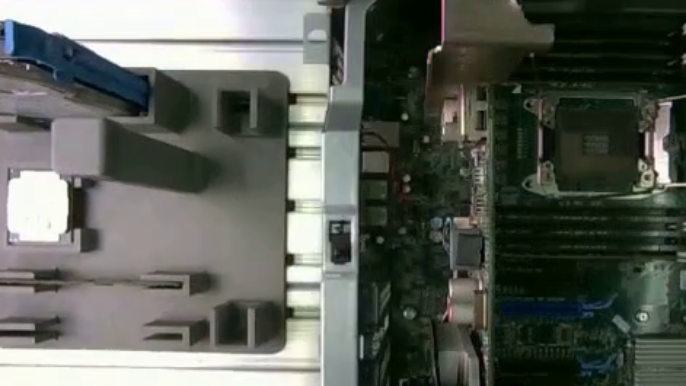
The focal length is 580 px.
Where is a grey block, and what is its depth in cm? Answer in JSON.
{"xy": [92, 147], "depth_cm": 28.1}
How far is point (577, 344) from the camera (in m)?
0.407
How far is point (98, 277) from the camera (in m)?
0.422
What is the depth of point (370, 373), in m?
0.299
